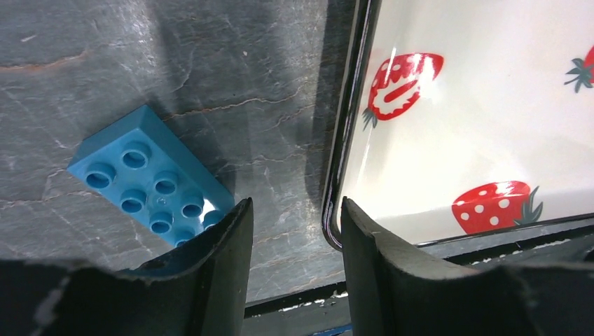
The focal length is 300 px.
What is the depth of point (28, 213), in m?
0.135
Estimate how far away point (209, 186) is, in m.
0.134
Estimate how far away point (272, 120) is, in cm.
13.6
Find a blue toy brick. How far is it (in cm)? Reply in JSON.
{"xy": [132, 162], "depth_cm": 11.0}
